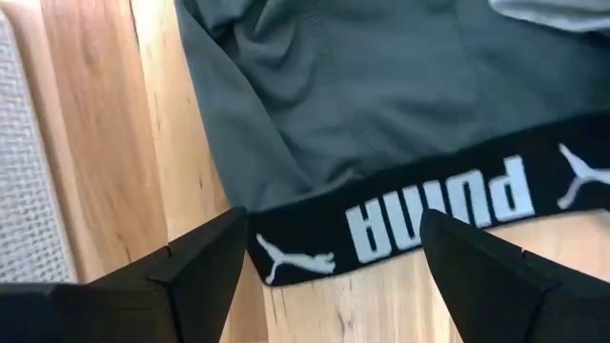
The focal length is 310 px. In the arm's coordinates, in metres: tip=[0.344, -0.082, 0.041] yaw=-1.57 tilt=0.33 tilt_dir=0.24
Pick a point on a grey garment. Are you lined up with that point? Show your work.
Grey garment: at (382, 86)
Where the gripper would land: (335, 211)
Gap right in the image ≈ 0.022 m
Gap up in the image ≈ 0.059 m
Image right, in the arm's axes = (cos(yaw), sin(yaw)) = (cos(-1.57), sin(-1.57)) = (0.001, -1.000)
Image up, in the arm's axes = (-sin(yaw), cos(yaw)) = (1.000, 0.001)
Move = gap right · image right + gap up · image up = 0.022 · (0.001, -1.000) + 0.059 · (1.000, 0.001) = (0.059, -0.022) m
New position = tip + move = (0.344, -0.082) + (0.059, -0.022) = (0.403, -0.104) m
Length of the move = √(0.059² + (-0.022)²) = 0.063 m
Lined up (within 0.02 m)? 0.063 ≥ 0.02, so no
